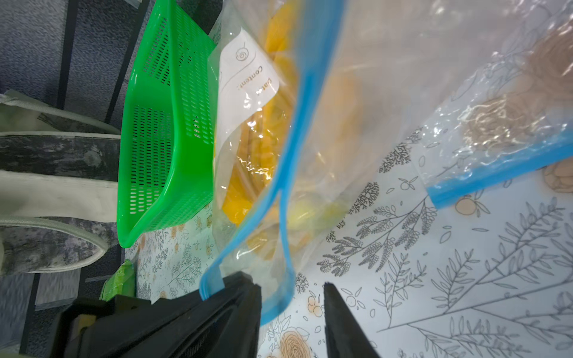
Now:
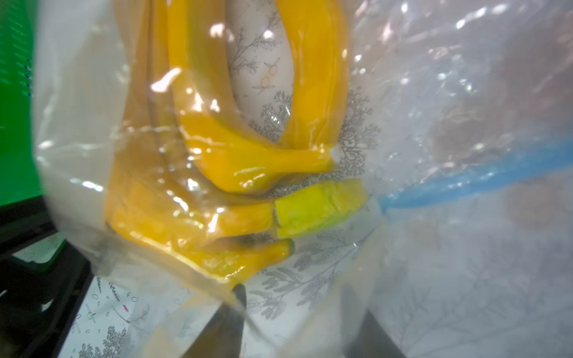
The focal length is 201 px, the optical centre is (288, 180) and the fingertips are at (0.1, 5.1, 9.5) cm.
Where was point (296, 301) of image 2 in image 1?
[358, 262]
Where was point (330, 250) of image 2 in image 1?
[384, 221]
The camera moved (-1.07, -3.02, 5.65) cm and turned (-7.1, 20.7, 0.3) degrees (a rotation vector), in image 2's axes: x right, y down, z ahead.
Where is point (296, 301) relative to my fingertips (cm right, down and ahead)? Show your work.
Match in image 1: (358, 262)
Lens distortion: small
With the camera's turn undone = (358, 262) rotated by (7.1, -20.7, -0.3) degrees = (282, 230)
Disparity in y = 230 - 301 = -71 px
Pixels from centre = 230 - 180 = 50 px
Depth = (focal length × move down - pixels from centre × move ahead) / disparity = (201 × (-3.02) - 50 × 5.65) / (-71) = (-607.02 - 282.5) / (-71) = -889.52 / (-71) = 12.5 cm
Right of the camera ≈ 0.5 cm
Down from the camera ≈ 7.0 cm
Offset = (right, down, depth) - fingertips = (0.5, 7.0, 12.5) - (0.1, 5.1, 9.5) = (0.4, 1.9, 3.0) cm
Would closing now pinch that exact spot? no
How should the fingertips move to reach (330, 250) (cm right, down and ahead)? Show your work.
Match in image 1: (384, 221)
Lens distortion: small
With the camera's turn undone = (384, 221) rotated by (7.1, -20.7, -0.3) degrees = (304, 192)
Disparity in y = 192 - 250 = -58 px
Pixels from centre = 192 - 180 = 12 px
Depth = (focal length × move down - pixels from centre × move ahead) / disparity = (201 × (-3.02) - 12 × 5.65) / (-58) = (-607.02 - 67.8) / (-58) = -674.82 / (-58) = 11.6 cm
Right of the camera ≈ 2.4 cm
Down from the camera ≈ 3.7 cm
Offset = (right, down, depth) - fingertips = (2.4, 3.7, 11.6) - (0.1, 5.1, 9.5) = (2.3, -1.4, 2.1) cm
Would closing now pinch that exact spot? no
